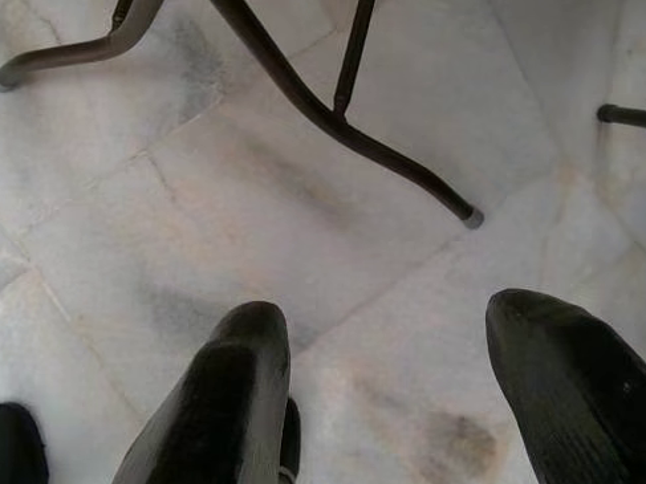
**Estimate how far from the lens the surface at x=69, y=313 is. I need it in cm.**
64.6 centimeters

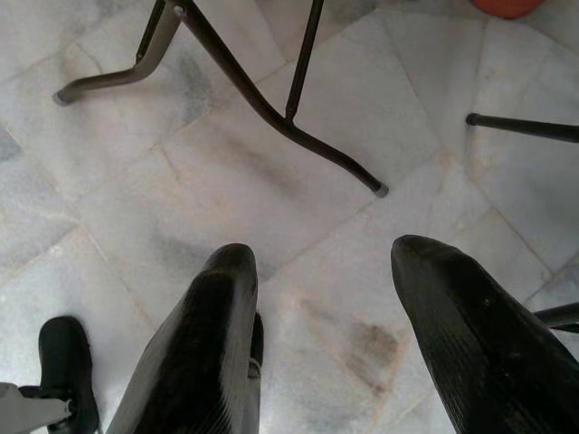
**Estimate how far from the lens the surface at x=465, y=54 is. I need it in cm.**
80.2 centimeters

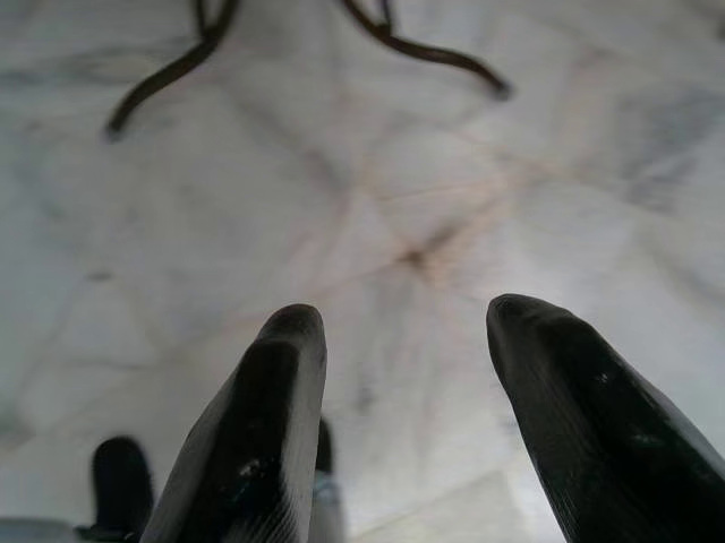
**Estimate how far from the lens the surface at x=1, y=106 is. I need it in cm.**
80.1 centimeters

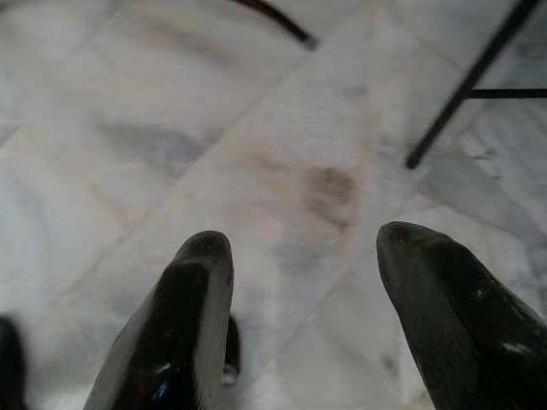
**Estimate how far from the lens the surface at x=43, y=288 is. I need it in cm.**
63.4 centimeters

